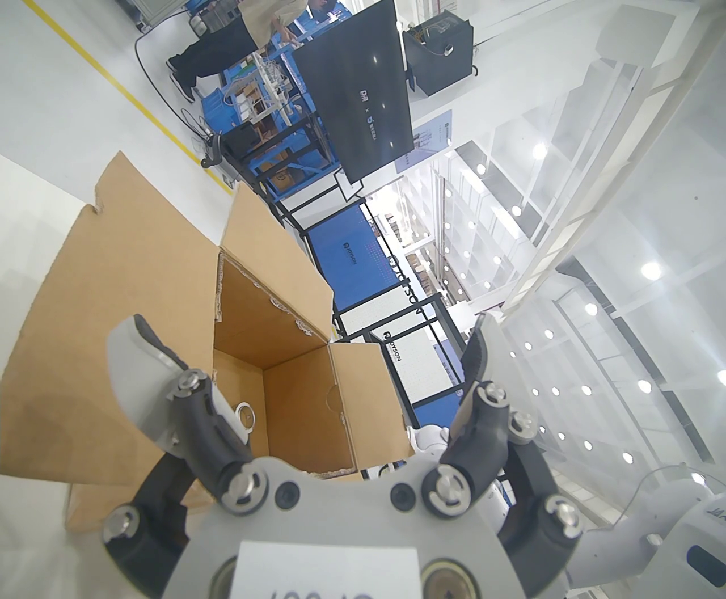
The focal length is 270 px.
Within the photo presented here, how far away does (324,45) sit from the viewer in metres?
1.831

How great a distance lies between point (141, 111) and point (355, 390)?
2255mm

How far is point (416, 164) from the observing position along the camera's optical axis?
3759 millimetres

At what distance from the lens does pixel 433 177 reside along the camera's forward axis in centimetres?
643.5

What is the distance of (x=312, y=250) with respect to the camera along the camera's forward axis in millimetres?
3847

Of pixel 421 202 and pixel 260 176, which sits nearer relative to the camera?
pixel 260 176

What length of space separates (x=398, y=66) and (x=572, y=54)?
263.0cm

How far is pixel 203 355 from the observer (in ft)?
0.688

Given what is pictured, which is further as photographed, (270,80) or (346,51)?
(270,80)

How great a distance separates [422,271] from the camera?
6840 millimetres

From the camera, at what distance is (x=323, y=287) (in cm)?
54.5

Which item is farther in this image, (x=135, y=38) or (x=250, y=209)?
(x=135, y=38)

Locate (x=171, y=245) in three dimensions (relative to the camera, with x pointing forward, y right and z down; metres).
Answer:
(0.221, -0.146, -0.048)

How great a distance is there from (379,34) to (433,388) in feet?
10.419

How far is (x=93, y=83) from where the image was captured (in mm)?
1316

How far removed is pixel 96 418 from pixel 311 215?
3.898m

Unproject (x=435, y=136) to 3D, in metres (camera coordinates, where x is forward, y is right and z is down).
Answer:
(3.449, 1.150, -2.169)

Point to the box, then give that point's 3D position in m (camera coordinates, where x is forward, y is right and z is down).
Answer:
(266, 340), at (0.473, -0.140, 0.063)
